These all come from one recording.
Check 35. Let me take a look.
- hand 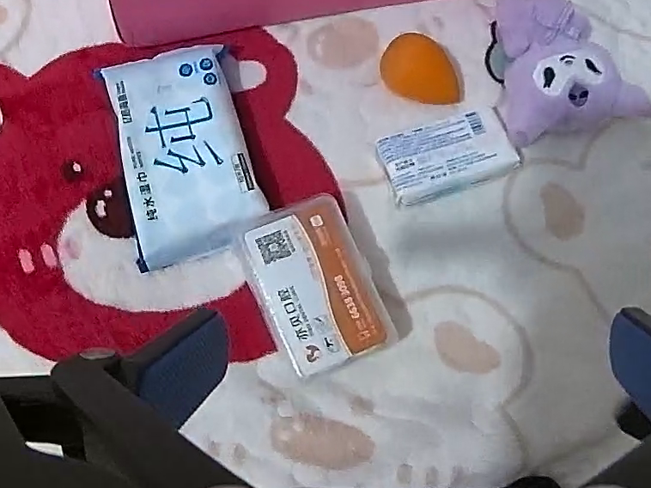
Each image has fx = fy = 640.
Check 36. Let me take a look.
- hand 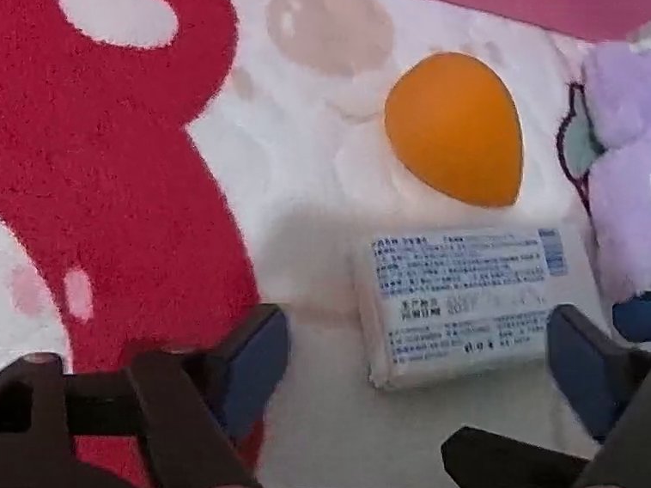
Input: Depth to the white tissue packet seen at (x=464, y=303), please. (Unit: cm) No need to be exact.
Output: The depth is 17 centimetres.
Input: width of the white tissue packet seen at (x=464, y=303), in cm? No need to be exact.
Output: Just about 4 centimetres.
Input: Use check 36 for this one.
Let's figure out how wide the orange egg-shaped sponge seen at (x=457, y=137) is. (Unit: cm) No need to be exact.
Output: roughly 4 centimetres
